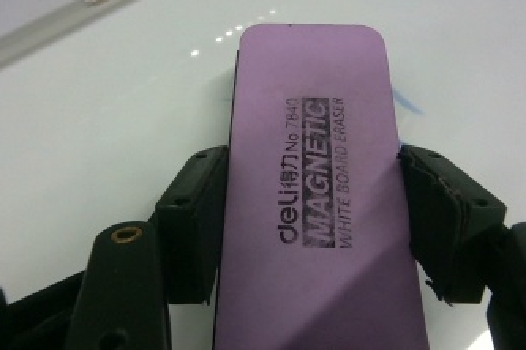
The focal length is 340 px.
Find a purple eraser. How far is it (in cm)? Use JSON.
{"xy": [319, 290], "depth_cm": 7.7}
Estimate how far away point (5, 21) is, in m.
0.171
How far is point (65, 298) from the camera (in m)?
0.062
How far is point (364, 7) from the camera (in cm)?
16.2
